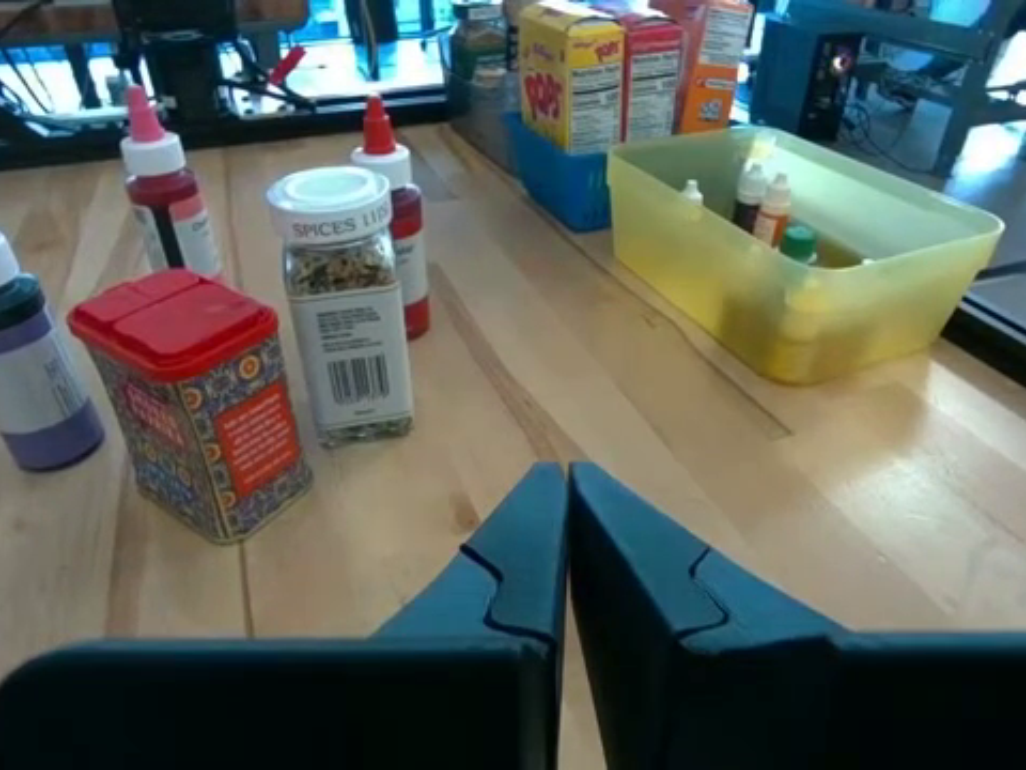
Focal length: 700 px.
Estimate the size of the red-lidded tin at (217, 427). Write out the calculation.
Real size: about 9.9 cm
Edge pixels: (153, 275), (259, 525)
Size in pixels = sqrt((259 - 153)^2 + (525 - 275)^2) = 272 px
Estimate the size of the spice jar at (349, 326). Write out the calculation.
Real size: about 11.2 cm
Edge pixels: (324, 169), (368, 440)
Size in pixels = sqrt((368 - 324)^2 + (440 - 169)^2) = 275 px
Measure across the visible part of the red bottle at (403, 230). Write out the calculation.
Real size: about 10.8 cm
Edge pixels: (365, 107), (429, 312)
Size in pixels = sqrt((429 - 365)^2 + (312 - 107)^2) = 215 px
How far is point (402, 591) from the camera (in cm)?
24.0
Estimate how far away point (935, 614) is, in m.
0.231
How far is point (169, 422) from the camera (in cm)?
22.9
